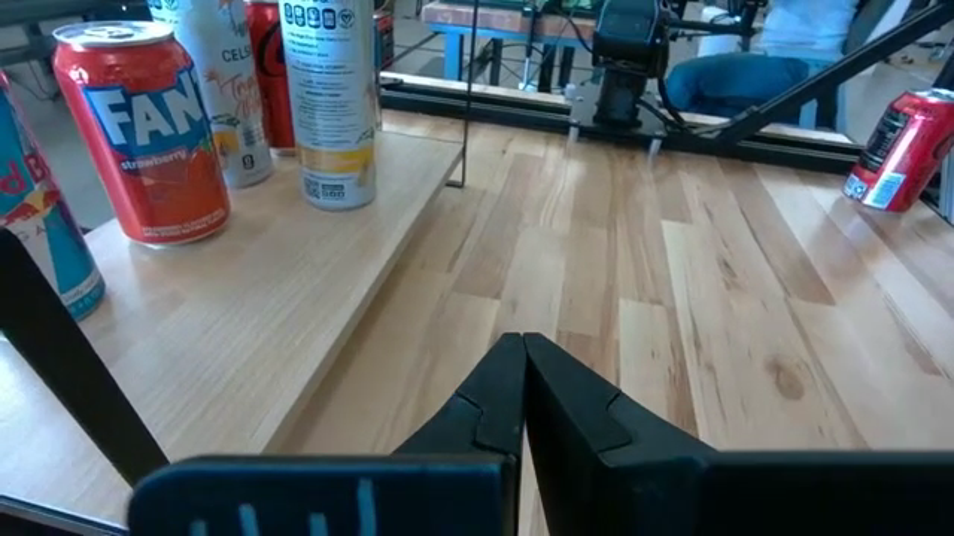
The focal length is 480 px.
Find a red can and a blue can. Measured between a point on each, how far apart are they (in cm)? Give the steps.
Red can: pixel (127, 76), depth ≈ 24.6 cm
Blue can: pixel (35, 213), depth ≈ 21.7 cm
Difference in the image plane ≈ 7.7 cm
Depth difference = 24.6 - 21.7 = 2.9 cm
Straight-line distance = √(difference in the image plane² + depth difference²) = √(7.7² + 2.9²) = 8.2 cm
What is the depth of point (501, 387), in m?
0.076
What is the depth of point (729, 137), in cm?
62.8
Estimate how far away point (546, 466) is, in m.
0.083
